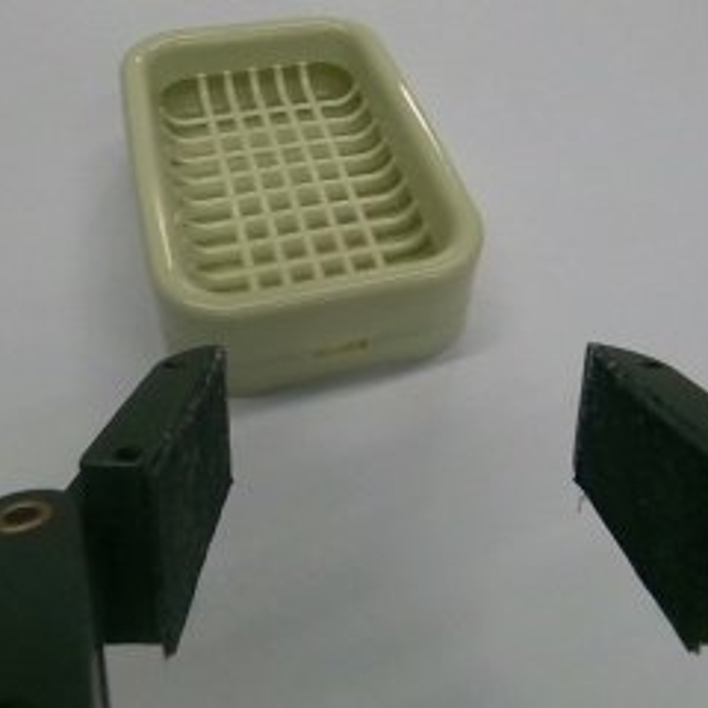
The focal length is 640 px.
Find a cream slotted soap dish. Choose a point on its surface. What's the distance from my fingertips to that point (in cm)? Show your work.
Where the fingertips would meet: at (391, 396), depth ~ 11.4 cm
Cream slotted soap dish: at (299, 190), depth ~ 19.0 cm
Forward = object depth - fingertip depth = 19.0 - 11.4 = 7.6 cm
Right of the fingertips ~ -2.1 cm
Down from the fingertips ~ -5.6 cm
Total distance = sqrt(forward**2 + right**2 + down**2) = sqrt(7.6**2 + (-2.1)**2 + (-5.6)**2) = 9.7 cm
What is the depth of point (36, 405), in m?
0.165
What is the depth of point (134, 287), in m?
0.188
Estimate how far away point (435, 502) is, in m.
0.154
